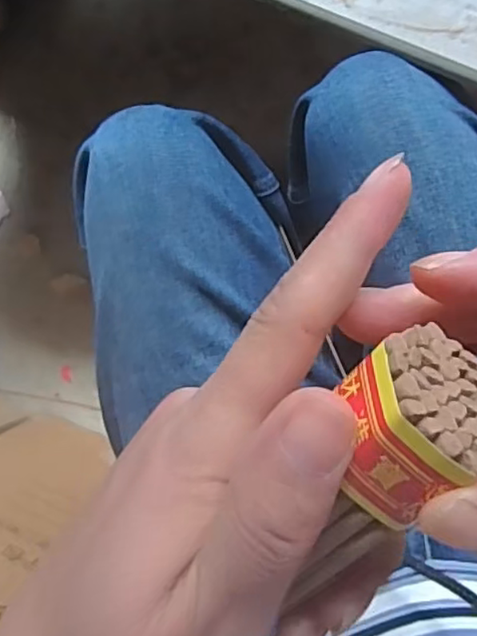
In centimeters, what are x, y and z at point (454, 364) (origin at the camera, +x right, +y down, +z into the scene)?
(4.6, 0.9, 13.1)

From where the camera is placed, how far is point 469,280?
12.8 centimetres

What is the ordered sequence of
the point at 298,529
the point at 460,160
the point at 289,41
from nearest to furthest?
the point at 298,529 → the point at 460,160 → the point at 289,41

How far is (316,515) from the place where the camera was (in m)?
0.130

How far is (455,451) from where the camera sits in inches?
4.61

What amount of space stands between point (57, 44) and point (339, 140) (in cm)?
64.7

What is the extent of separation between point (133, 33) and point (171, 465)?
821mm

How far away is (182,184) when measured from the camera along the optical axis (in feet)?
1.280

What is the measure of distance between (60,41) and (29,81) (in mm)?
70

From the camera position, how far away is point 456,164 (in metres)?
0.347

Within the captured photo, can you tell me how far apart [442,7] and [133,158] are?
219mm

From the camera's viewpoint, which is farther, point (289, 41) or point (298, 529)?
point (289, 41)

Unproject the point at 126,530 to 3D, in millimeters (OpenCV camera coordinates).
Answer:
(-23, 44, 148)

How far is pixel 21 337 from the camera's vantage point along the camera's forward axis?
3.075 ft

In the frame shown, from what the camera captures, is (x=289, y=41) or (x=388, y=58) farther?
(x=289, y=41)

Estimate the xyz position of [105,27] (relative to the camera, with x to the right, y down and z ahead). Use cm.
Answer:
(-19.0, -41.3, 84.0)

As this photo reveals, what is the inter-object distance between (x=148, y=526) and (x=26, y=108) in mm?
849

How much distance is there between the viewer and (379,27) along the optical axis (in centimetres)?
36.3

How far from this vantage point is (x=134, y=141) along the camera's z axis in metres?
0.390

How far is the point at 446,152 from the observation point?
34.6 centimetres

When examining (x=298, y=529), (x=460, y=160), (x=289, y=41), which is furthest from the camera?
(x=289, y=41)

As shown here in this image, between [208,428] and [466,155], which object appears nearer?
[208,428]

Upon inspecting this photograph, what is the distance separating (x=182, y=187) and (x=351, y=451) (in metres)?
0.290
